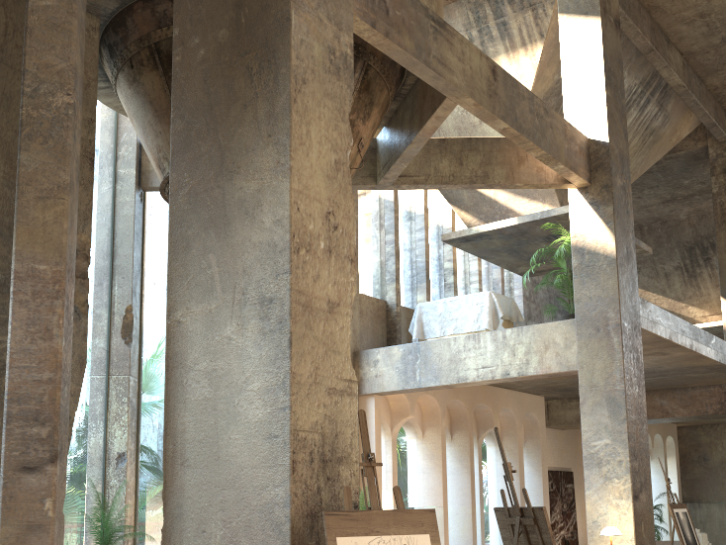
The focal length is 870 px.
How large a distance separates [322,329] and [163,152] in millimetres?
4435

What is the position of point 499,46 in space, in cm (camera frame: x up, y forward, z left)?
(352, 1407, -216)

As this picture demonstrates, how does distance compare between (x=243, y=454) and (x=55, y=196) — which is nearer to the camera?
(x=243, y=454)

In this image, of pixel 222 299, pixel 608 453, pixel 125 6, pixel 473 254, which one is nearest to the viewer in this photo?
pixel 222 299

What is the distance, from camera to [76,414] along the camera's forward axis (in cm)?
4255

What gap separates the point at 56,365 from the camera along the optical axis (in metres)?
5.34

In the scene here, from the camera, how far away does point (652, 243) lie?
76.8 ft

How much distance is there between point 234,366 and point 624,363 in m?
6.94

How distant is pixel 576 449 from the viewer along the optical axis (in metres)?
20.3

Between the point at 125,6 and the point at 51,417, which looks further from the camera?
the point at 125,6

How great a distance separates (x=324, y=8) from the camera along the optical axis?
580 cm

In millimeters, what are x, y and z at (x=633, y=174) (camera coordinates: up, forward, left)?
(1935, 17556, -5399)

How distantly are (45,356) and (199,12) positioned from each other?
99.0 inches

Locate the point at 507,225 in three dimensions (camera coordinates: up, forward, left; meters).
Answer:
(0.78, 14.69, -2.43)

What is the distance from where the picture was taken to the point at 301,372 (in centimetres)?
498

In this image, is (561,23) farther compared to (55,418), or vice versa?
(561,23)

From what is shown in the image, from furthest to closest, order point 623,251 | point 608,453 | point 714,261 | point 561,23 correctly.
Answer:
point 714,261, point 561,23, point 623,251, point 608,453

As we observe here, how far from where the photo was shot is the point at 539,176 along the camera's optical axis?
11.5 metres

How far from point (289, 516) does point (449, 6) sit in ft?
36.5

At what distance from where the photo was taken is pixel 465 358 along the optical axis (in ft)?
41.5

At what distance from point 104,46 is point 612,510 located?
785 cm

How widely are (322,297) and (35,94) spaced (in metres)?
2.34

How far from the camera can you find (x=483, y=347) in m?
12.5
